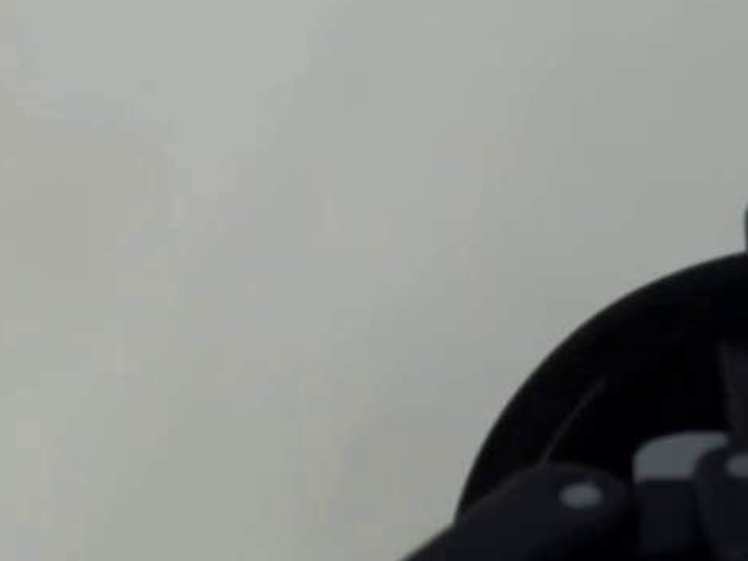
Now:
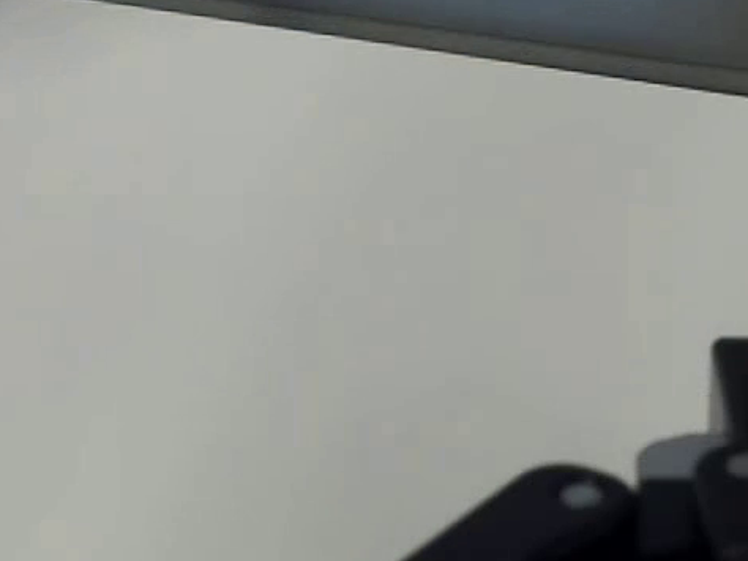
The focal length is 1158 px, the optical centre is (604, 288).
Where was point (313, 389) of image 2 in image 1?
[286, 304]
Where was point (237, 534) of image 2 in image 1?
[182, 472]
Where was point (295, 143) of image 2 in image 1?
[288, 36]
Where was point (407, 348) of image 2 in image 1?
[401, 255]
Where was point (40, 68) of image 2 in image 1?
out of view
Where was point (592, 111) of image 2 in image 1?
out of view
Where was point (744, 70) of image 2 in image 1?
out of view
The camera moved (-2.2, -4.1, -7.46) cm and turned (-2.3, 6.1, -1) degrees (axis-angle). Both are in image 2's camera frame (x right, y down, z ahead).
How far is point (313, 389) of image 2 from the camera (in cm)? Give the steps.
Match in image 1: (286, 304)
Lens distortion: small
Corrected for the turn = (286, 304) rotated by (2.3, -6.1, 1) degrees = (149, 250)
Parallax in x = 149 - 313 = -164 px
Pixels from centre = 149 - 604 = -455 px
Depth = (focal length * move right - pixels from centre * move ahead) / parallax = (1158 * (-2.2) - (-455) * (-7.46)) / (-164) = (-2547.6 - 3394.3) / (-164) = -5941.9 / (-164) = 36.2 cm
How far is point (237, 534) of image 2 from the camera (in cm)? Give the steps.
Match in image 1: (182, 472)
Lens distortion: small
Corrected for the turn = (182, 472) rotated by (2.3, -6.1, 1) degrees = (36, 423)
Parallax in x = 36 - 237 = -201 px
Pixels from centre = 36 - 604 = -568 px
Depth = (focal length * move right - pixels from centre * move ahead) / parallax = (1158 * (-2.2) - (-568) * (-7.46)) / (-201) = (-2547.6 - 4237.28) / (-201) = -6784.88 / (-201) = 33.8 cm
